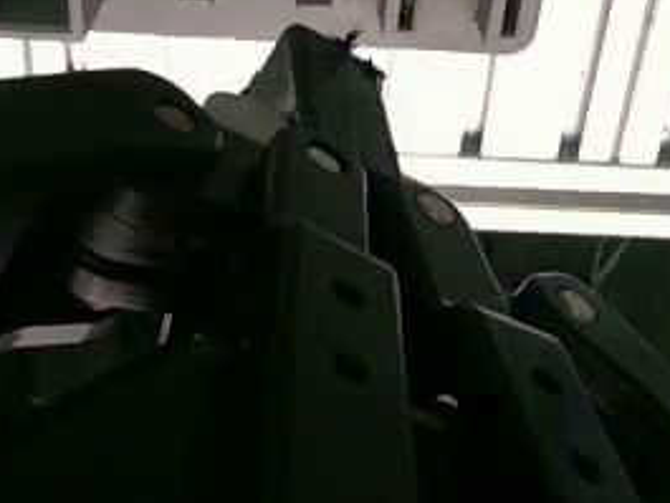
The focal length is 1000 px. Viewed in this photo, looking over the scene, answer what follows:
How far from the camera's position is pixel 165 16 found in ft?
1.20

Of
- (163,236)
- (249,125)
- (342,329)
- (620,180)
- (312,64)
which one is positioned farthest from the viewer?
(620,180)

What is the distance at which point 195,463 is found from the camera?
78mm

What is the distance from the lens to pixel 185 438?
8.0 centimetres

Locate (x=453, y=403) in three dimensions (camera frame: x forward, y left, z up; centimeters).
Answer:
(10.2, -1.1, -1.5)

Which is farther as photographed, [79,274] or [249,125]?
[249,125]

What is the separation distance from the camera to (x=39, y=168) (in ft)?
0.31

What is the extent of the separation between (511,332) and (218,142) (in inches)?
1.48

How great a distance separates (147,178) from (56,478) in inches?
1.65

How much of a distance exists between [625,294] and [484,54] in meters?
1.23

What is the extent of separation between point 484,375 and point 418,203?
0.118 feet

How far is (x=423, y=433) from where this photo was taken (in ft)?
0.31

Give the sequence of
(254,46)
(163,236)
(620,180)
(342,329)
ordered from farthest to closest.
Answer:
(620,180)
(254,46)
(163,236)
(342,329)

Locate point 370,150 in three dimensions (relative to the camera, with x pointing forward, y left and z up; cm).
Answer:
(13.8, -0.5, 1.4)

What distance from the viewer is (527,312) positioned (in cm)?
12.1

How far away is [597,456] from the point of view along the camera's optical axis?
3.58 inches

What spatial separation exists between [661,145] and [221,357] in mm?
363

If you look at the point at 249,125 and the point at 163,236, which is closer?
the point at 163,236

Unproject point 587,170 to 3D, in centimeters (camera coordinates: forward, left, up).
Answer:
(42.0, -10.3, 3.4)

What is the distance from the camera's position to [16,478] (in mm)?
69

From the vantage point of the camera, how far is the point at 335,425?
0.08 m

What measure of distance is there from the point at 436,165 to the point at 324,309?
0.33 meters

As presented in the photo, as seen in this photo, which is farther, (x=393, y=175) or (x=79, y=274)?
(x=393, y=175)
